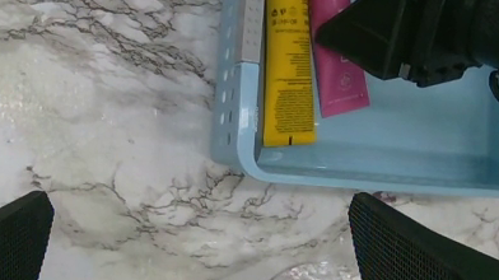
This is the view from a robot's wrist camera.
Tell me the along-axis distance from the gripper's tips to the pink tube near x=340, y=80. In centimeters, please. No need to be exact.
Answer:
Close to 20 cm.
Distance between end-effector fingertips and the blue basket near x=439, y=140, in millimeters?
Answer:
The blue basket near x=439, y=140 is 346 mm away.
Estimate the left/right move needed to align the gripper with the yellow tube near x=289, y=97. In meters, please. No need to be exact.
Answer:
That's 0.06 m to the right.
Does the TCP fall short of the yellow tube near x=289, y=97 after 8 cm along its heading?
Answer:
yes
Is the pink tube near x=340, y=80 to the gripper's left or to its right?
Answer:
It's right for the pink tube near x=340, y=80.
